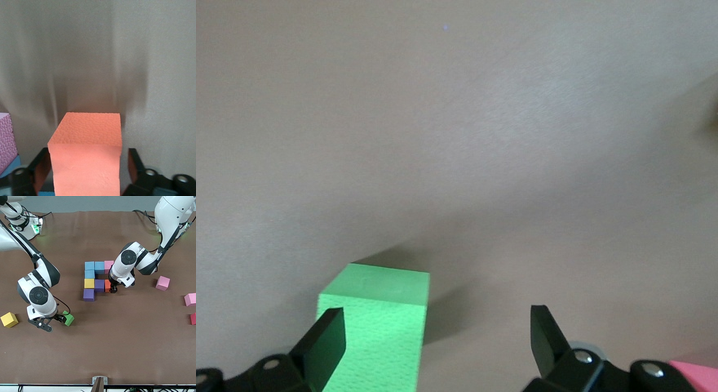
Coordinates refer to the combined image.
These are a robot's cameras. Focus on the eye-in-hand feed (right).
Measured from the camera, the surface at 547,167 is 239 millimeters away.
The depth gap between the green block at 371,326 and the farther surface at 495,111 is 57 millimeters.
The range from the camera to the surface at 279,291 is 231 millimeters.
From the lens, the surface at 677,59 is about 242 millimeters away.
